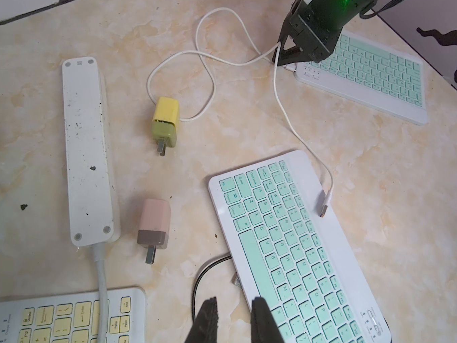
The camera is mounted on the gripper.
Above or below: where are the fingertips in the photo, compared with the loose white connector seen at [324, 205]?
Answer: below
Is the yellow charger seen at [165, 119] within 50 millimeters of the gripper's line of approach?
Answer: no
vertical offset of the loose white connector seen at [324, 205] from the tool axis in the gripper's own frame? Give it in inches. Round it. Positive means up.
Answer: -3
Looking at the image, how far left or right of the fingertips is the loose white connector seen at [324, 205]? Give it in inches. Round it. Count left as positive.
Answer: -5
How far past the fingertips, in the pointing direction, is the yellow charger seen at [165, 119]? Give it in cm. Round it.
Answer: 21
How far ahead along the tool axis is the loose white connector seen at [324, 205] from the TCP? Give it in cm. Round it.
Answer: 20
